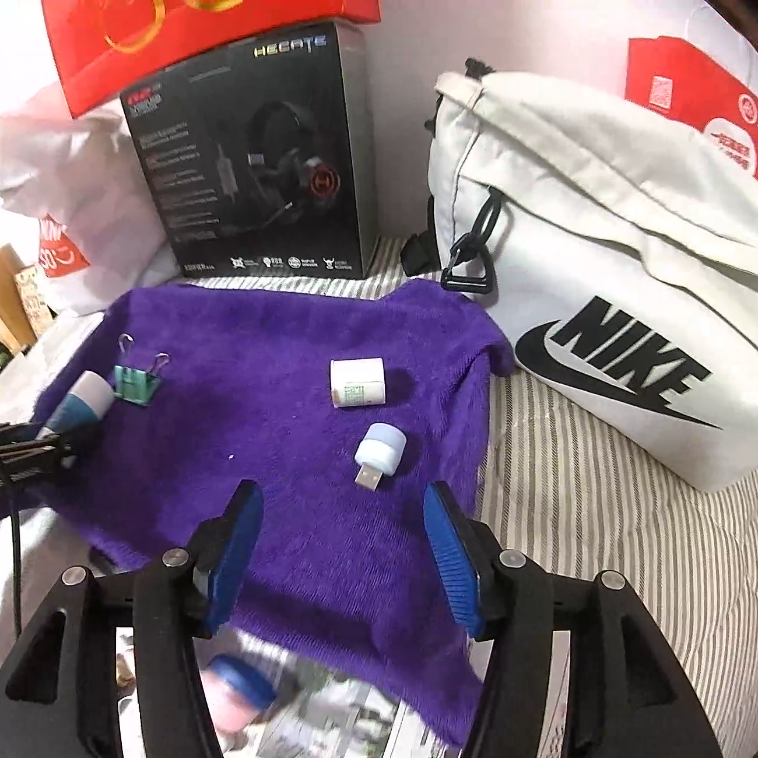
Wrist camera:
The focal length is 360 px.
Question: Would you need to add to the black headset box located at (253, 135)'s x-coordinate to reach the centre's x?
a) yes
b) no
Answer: a) yes

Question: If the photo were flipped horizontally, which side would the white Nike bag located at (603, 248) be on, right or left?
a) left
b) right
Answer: a) left

